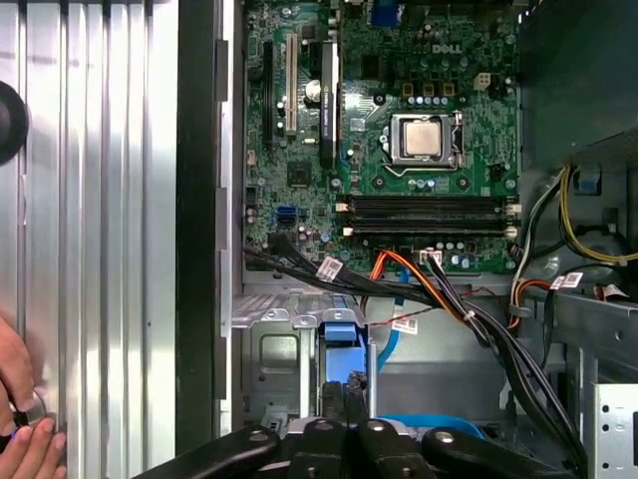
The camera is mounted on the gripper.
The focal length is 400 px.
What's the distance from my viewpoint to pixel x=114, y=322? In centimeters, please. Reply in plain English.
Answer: The z-distance from the camera to pixel x=114, y=322 is 37 centimeters.
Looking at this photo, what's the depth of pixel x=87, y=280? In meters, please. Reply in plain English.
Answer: Pixel x=87, y=280 lies at roughly 0.37 meters from the camera.
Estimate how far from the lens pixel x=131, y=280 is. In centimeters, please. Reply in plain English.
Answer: Pixel x=131, y=280 sits 37 centimeters from the camera.
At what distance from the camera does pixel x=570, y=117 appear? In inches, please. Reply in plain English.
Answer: Measured from the camera, pixel x=570, y=117 is 11 inches away.
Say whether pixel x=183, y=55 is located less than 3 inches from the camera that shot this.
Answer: No
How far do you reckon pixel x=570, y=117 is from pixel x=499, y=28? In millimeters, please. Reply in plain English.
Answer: Straight-line distance, pixel x=570, y=117 to pixel x=499, y=28: 121 millimeters.
